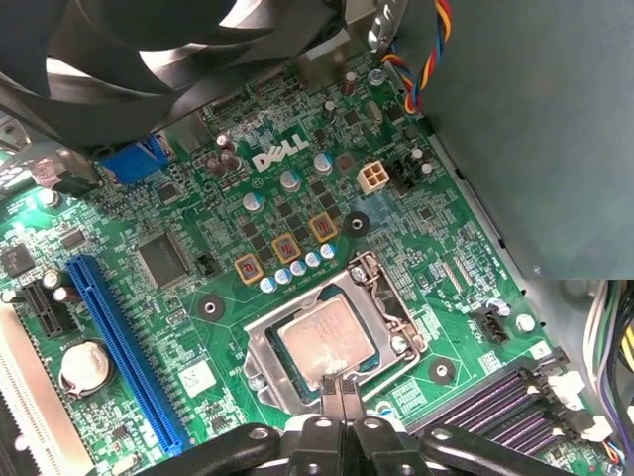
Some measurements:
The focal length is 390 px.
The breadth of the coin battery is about 0.9 inches.
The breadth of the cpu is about 1.3 inches.
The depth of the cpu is 6.6 inches.
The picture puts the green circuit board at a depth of 6.8 inches.
